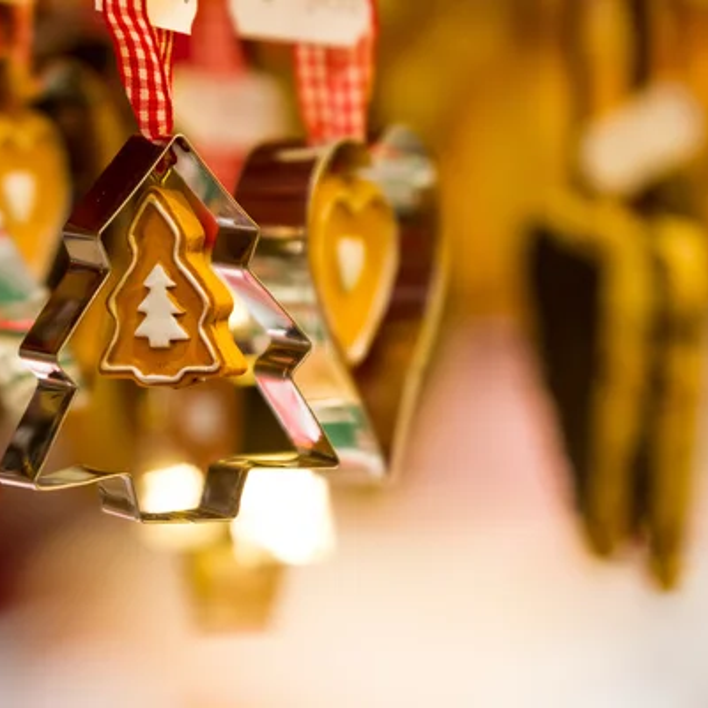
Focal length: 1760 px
[request] Could you tell me how long the white tree cutout is in the real world?
[reply] 16 millimetres.
[request] Could you tell me how long the blurred gold ornament at pixel <677, 390> is in the real world?
[reply] 94 millimetres.
[request] Could you tell me how long the white paper tag at pixel <643, 140> is in the real world?
[reply] 35 millimetres.
[request] Could you tell me how long the heart-shaped ornament at pixel <353, 259> is in the real world?
[reply] 45 millimetres.
[request] Find the true width of the white paper tag at pixel <643, 140>.
[reply] About 21 millimetres.
[request] Which one's nearer, the heart-shaped ornament at pixel <353, 259> or the white tree cutout?
[reply] It's the white tree cutout.
[request] check: width of the metal christmas tree cookie cutter < 100 millimetres? Reply YES or NO.
[reply] YES
[request] Looking at this photo, is the metal christmas tree cookie cutter or the white paper tag at pixel <643, 140> farther from where the picture was taken?
[reply] The white paper tag is the more distant one.
